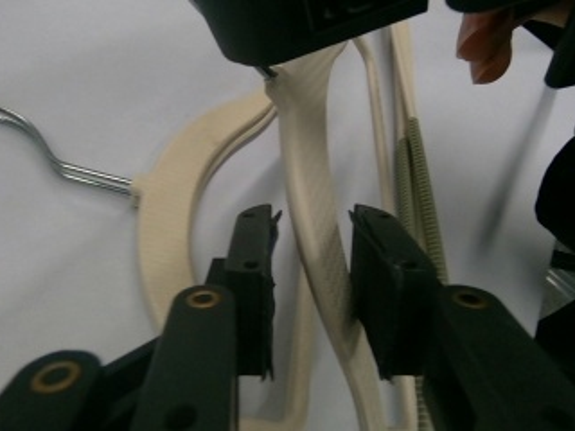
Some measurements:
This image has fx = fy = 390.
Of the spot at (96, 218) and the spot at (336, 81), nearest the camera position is the spot at (96, 218).
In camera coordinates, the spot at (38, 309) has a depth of 12.0 centimeters.
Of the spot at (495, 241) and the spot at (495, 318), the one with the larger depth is the spot at (495, 241).
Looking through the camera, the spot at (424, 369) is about 7.6 centimeters away.
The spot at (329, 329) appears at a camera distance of 9.1 centimeters.
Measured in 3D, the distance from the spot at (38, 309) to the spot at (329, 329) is 9.4 centimeters.
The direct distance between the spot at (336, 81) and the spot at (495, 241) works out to 12.5 centimeters.
